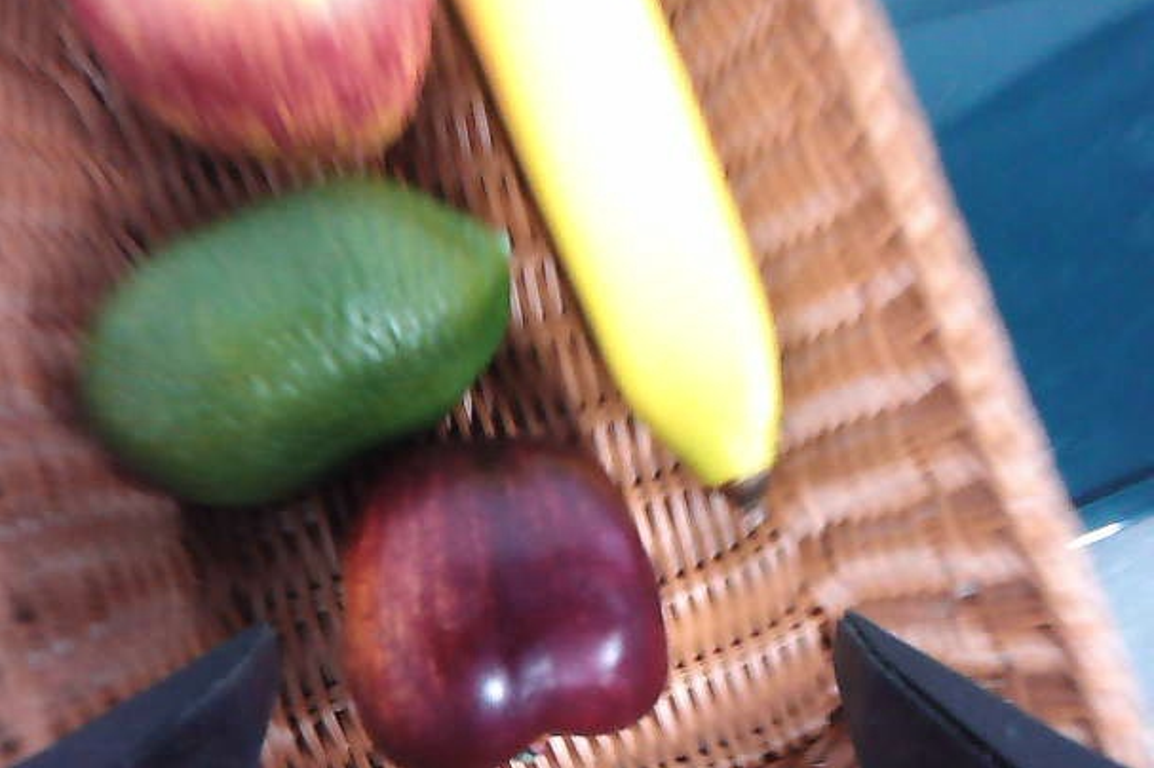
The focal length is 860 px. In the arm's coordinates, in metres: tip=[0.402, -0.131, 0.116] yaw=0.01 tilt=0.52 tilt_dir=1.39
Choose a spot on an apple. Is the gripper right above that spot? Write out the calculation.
Apple: pixel (251, 65)
Going straight down, the gripper lands at: (552, 633)
Offset right in the picture ≈ -0.052 m
Offset up in the picture ≈ 0.099 m
Picture right, in the arm's axes = (cos(yaw), sin(yaw)) = (cos(0.01), sin(0.01)) = (1.000, 0.010)
Picture up, in the arm's axes = (-sin(yaw), cos(yaw)) = (-0.010, 1.000)
Move = offset right · picture right + offset up · picture up = -0.052 · (1.000, 0.010) + 0.099 · (-0.010, 1.000) = (-0.053, 0.098) m
New position = tip + move = (0.402, -0.131) + (-0.053, 0.098) = (0.349, -0.033) m
Distance to move = √((-0.053)² + 0.098²) = 0.111 m
Lined up (within 0.02 m)? 0.111 ≥ 0.02, so no
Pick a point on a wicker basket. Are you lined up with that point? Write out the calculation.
Wicker basket: pixel (919, 516)
Going straight down, the gripper lands at: (552, 633)
Offset right in the picture ≈ 0.081 m
Offset up in the picture ≈ 0.020 m
Picture right, in the arm's axes = (cos(yaw), sin(yaw)) = (cos(0.01), sin(0.01)) = (1.000, 0.010)
Picture up, in the arm's axes = (-sin(yaw), cos(yaw)) = (-0.010, 1.000)
Move = offset right · picture right + offset up · picture up = 0.081 · (1.000, 0.010) + 0.020 · (-0.010, 1.000) = (0.081, 0.021) m
New position = tip + move = (0.402, -0.131) + (0.081, 0.021) = (0.483, -0.110) m
Distance to move = √(0.081² + 0.021²) = 0.084 m
Lined up (within 0.02 m)? 0.084 ≥ 0.02, so no
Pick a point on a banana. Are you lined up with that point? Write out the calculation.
Banana: pixel (577, 54)
Going straight down, the gripper lands at: (552, 633)
Offset right in the picture ≈ 0.007 m
Offset up in the picture ≈ 0.112 m
Picture right, in the arm's axes = (cos(yaw), sin(yaw)) = (cos(0.01), sin(0.01)) = (1.000, 0.010)
Picture up, in the arm's axes = (-sin(yaw), cos(yaw)) = (-0.010, 1.000)
Move = offset right · picture right + offset up · picture up = 0.007 · (1.000, 0.010) + 0.112 · (-0.010, 1.000) = (0.006, 0.112) m
New position = tip + move = (0.402, -0.131) + (0.006, 0.112) = (0.408, -0.019) m
Distance to move = √(0.006² + 0.112²) = 0.112 m
Lined up (within 0.02 m)? 0.112 ≥ 0.02, so no
